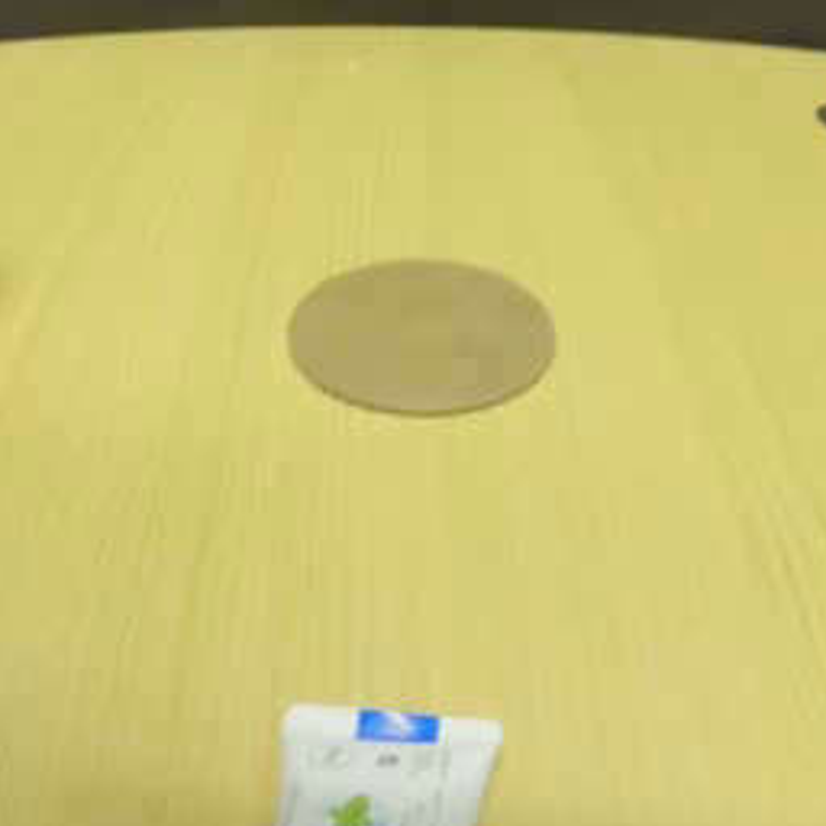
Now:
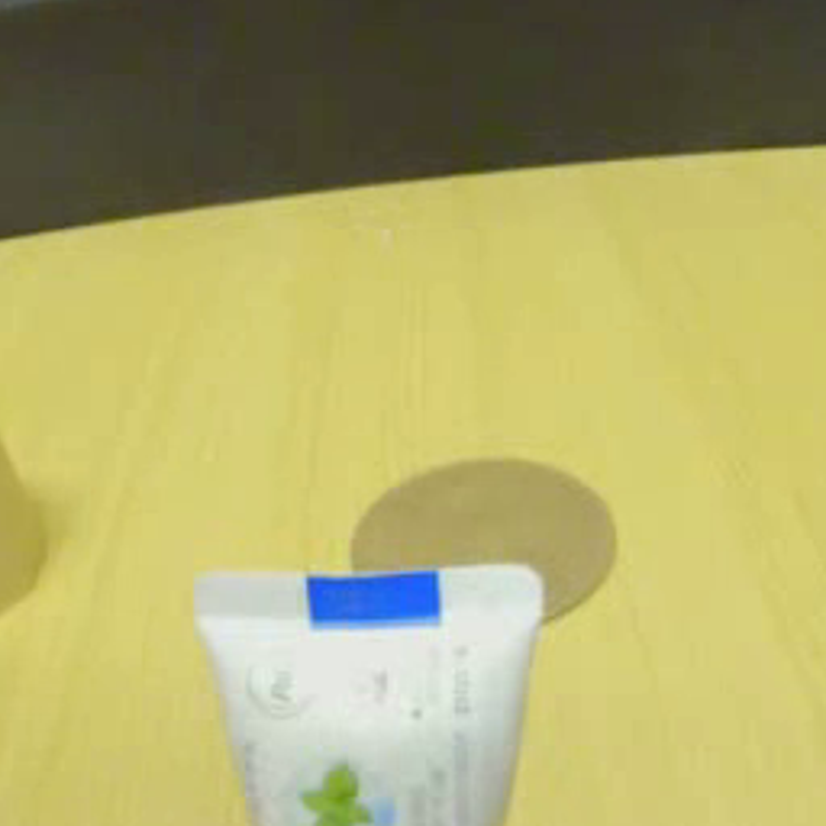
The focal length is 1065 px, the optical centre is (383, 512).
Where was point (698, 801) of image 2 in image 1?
[616, 584]
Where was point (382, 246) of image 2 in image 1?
[344, 80]
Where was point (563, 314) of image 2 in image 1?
[517, 152]
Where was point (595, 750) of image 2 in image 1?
[515, 527]
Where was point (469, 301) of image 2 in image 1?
[426, 132]
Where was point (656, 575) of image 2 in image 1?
[593, 383]
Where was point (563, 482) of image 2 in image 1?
[505, 288]
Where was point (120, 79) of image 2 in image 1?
out of view
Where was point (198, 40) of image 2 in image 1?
out of view
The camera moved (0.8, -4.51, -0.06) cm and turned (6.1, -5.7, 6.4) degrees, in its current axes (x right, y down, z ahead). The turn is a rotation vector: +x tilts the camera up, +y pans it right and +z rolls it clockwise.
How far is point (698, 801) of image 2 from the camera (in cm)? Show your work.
Match in image 1: (616, 584)
Lens distortion: too large to triangulate
Depth: about 26.2 cm
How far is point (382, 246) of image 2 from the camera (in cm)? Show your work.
Match in image 1: (344, 80)
Lens distortion: too large to triangulate
Depth: about 58.8 cm
